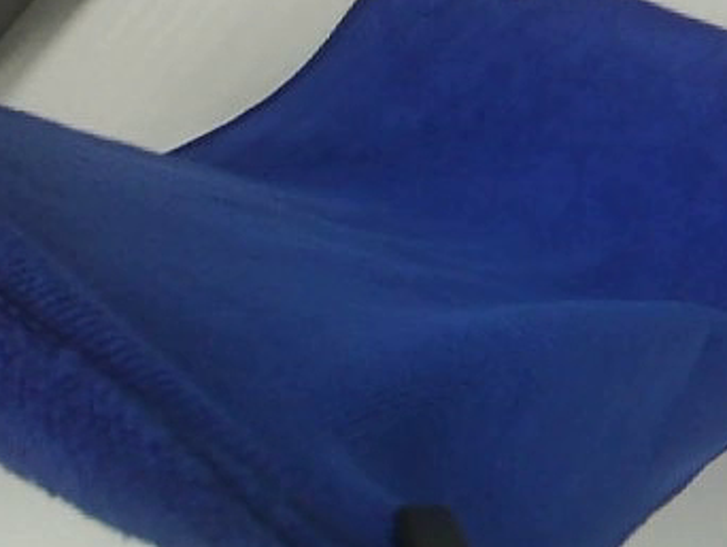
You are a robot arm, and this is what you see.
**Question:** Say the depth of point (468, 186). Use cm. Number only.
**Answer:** 50.8

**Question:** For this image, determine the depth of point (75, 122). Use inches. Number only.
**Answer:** 22.8

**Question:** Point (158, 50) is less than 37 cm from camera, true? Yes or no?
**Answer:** No

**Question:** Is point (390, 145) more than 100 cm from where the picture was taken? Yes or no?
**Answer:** No

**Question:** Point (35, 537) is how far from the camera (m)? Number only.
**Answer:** 0.512

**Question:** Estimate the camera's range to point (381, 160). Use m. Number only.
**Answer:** 0.523

